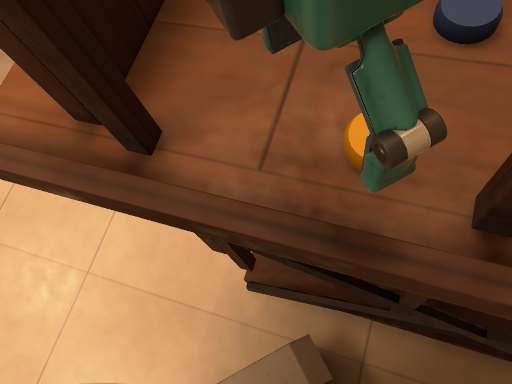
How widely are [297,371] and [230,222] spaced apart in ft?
2.368

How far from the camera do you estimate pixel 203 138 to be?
1.128 feet

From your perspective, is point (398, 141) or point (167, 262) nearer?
point (398, 141)

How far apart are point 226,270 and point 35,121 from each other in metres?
0.831

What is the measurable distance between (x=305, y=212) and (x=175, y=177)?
10.8 cm

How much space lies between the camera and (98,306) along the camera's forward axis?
118.1 centimetres

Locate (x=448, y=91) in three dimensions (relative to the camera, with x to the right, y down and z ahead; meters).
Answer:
(0.148, -0.077, 0.321)

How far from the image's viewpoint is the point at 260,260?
1.068 meters

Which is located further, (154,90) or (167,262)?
(167,262)

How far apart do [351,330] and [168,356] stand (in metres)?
0.477

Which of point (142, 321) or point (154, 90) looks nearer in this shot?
point (154, 90)

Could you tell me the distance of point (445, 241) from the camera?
0.915 ft

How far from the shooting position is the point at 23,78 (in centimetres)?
40.7

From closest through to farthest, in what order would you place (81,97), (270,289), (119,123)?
(81,97) → (119,123) → (270,289)

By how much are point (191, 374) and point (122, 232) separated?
0.458 meters

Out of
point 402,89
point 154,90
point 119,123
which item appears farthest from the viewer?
point 154,90

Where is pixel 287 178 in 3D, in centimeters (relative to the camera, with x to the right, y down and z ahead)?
(2.4, -1.0, 31.7)

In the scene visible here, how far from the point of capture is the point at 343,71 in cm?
34.5

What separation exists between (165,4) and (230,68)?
4.35 inches

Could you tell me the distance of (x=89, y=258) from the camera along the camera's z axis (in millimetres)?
1243

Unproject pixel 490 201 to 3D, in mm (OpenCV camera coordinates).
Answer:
(138, 6, 247)

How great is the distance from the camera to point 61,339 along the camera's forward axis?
1.163 m

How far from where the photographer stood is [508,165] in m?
0.228
